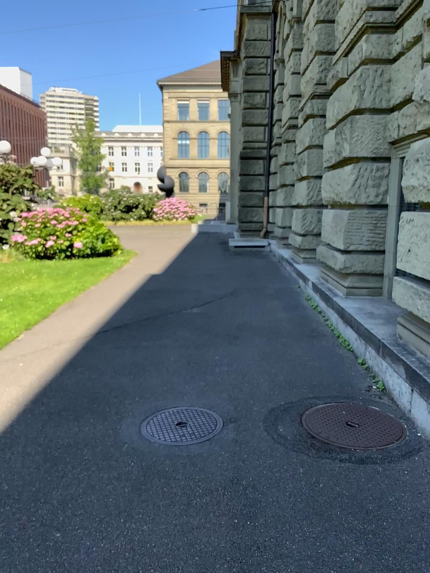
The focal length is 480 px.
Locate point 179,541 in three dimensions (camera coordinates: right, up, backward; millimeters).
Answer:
(-153, -1144, -2104)

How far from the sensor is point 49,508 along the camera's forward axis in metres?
2.33

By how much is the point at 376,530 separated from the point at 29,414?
233 centimetres

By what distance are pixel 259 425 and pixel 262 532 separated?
1.00 meters

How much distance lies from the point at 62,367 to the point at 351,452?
2.56 meters

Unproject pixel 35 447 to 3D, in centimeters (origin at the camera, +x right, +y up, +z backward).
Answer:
(-107, -100, -288)

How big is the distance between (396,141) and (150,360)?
319 centimetres

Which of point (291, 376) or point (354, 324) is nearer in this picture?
point (291, 376)

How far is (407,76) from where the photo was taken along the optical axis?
14.9 feet

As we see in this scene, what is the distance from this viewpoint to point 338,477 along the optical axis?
2537mm

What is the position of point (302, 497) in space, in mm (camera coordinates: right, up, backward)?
(435, -1070, -2373)

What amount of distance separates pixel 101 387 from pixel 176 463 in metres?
1.28

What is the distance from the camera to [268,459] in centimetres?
272

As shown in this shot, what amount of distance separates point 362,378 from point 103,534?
8.04 ft

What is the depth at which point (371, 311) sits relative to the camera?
4527 millimetres

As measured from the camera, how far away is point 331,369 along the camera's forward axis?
4086 millimetres

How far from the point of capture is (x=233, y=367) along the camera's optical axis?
4160 millimetres

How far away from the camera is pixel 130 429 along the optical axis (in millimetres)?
3092

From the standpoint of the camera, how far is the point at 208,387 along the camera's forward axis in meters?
3.76
